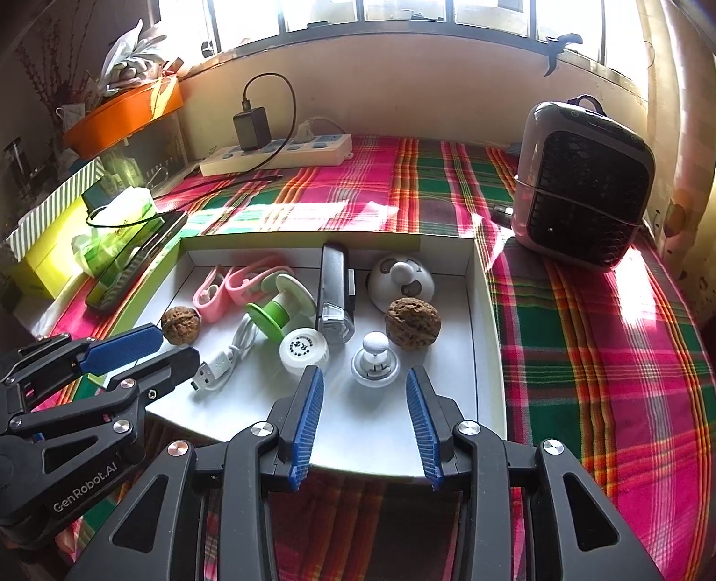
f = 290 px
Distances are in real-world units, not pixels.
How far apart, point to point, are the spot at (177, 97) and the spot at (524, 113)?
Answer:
62.4 cm
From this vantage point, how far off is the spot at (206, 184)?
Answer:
39.2 cm
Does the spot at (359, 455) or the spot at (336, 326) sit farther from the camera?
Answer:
The spot at (336, 326)
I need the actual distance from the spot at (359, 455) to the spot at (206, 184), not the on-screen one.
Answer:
44.0 cm
